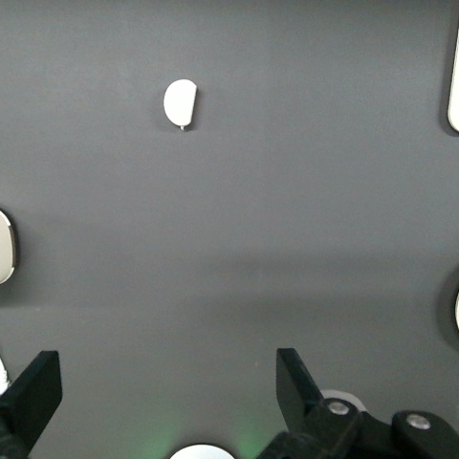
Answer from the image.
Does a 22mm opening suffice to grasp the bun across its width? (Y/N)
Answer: N
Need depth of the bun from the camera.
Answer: About 528mm from the camera.
